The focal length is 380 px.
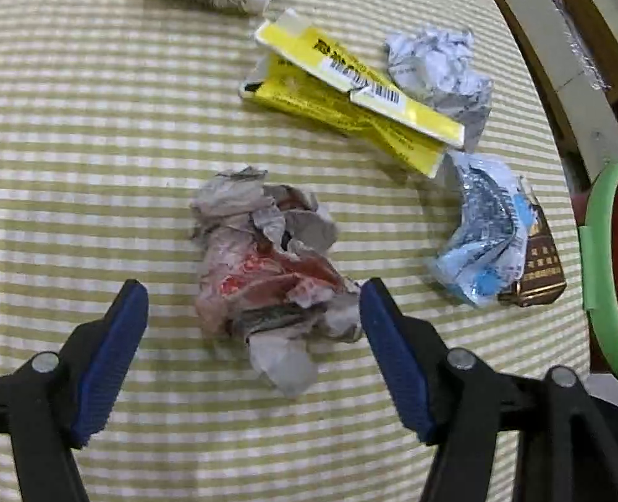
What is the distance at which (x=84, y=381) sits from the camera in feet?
0.224

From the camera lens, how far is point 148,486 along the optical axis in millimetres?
142

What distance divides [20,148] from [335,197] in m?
0.167

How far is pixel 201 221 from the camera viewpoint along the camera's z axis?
154mm

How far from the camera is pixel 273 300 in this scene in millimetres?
145

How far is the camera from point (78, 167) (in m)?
0.154

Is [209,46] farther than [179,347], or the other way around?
[209,46]

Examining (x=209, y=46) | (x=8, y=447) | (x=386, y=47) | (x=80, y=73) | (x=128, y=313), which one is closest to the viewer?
(x=128, y=313)

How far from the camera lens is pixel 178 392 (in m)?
0.156

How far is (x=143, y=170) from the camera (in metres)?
0.166

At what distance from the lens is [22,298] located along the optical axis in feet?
0.444

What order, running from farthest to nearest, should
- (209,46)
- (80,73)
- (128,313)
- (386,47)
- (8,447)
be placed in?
(386,47)
(209,46)
(80,73)
(8,447)
(128,313)

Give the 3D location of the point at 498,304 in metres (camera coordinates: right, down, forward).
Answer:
(0.126, 0.039, 0.231)

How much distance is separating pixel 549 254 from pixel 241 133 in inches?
8.39

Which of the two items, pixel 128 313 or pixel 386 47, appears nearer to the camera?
pixel 128 313

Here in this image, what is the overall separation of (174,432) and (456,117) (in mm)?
230

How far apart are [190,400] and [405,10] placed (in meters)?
0.310

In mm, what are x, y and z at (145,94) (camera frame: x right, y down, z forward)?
(-84, -80, 172)

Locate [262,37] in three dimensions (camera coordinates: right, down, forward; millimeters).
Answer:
(-20, -100, 157)

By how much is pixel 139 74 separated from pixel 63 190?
0.076m

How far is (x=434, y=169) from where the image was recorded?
0.193 meters

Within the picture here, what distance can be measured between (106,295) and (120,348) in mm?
74

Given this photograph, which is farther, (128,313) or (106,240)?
(106,240)
